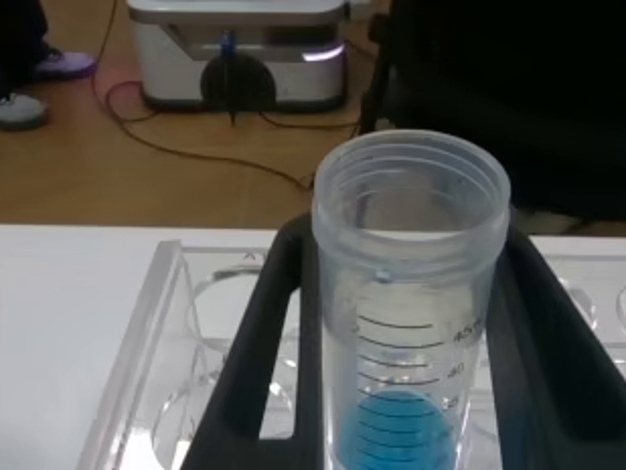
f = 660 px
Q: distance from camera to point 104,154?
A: I'd say 1696 mm.
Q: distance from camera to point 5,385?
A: I'd say 228 mm.
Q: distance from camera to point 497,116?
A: I'd say 809 mm.
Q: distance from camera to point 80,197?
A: I'd say 1553 mm.
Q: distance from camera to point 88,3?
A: I'd say 2518 mm.
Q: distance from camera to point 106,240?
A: I'd say 292 mm.
